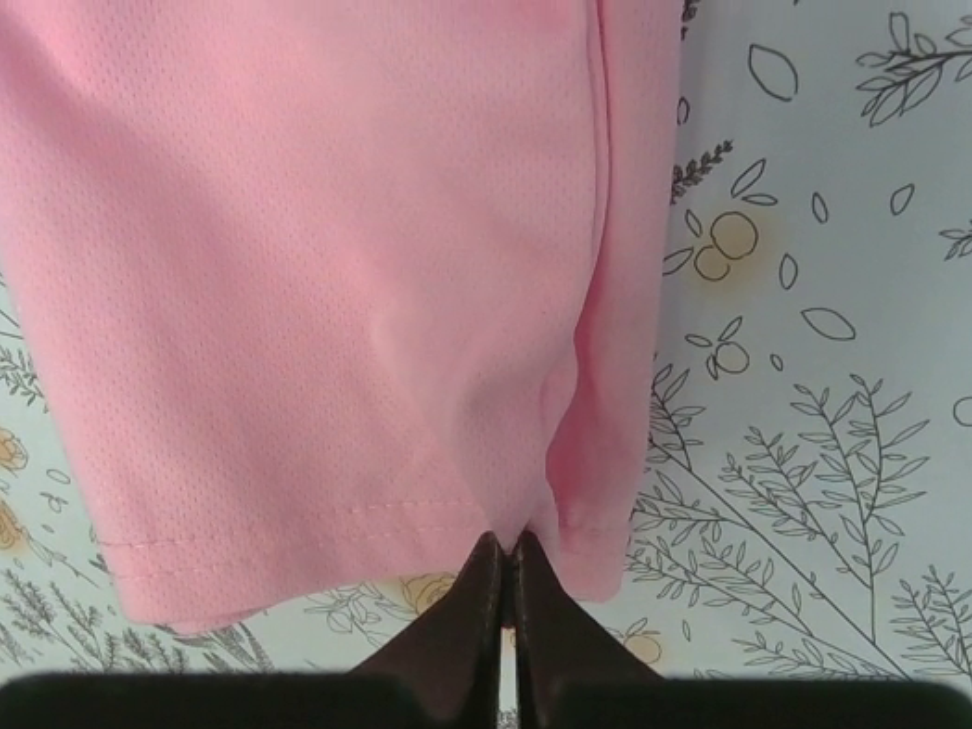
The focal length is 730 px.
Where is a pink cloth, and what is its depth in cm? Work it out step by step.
Position in the image: (327, 249)
Opposite edges: (21, 314), (655, 314)
Apparent size = 655 − 21 = 634 px
Physical size ≈ 12.3 cm
Distance from the camera = focal length × physical size ÷ apparent size = 730 × 12.3 ÷ 634 = 14.2 cm
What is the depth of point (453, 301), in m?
0.147
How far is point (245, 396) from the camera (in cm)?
15.1
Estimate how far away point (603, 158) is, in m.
0.126
